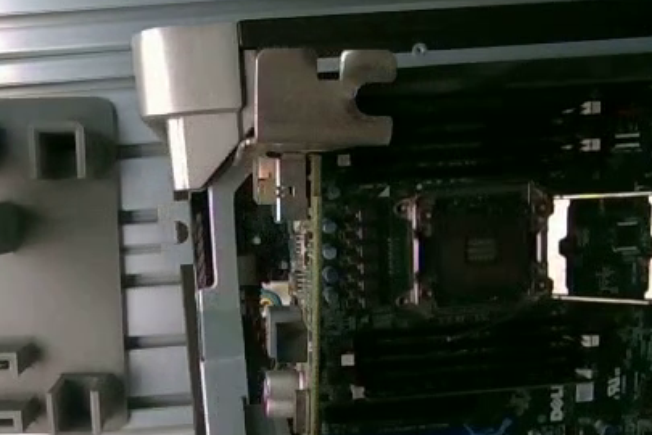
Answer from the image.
If the camera swivels sideways, in which direction, right or left, is the motherboard at (499, 290) lost before it is ever centred? left
Which side of the image is free of the motherboard at (499, 290), right or left? left
Which half of the picture would contain the square processor socket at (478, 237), left or right, after a flip that keeps the top and bottom edges where they are? left
If this photo were rotated 90 degrees counterclockwise, would the square processor socket end up nearer the bottom or top? top
